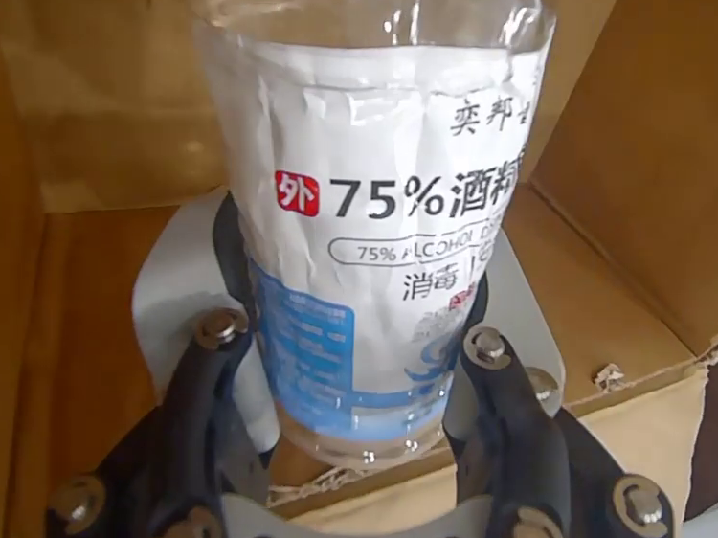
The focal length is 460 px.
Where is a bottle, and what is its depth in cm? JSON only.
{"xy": [377, 108], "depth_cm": 6.4}
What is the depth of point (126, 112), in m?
0.199
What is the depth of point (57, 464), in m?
0.134
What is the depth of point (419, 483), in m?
0.156
